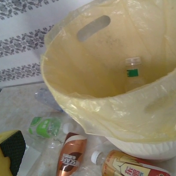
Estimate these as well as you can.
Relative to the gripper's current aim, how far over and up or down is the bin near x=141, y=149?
Right 0.063 m, down 0.184 m
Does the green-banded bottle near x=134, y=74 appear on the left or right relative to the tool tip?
Right
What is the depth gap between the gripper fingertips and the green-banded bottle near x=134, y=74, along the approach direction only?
0.320 m
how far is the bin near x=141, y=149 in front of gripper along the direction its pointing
0.149 m
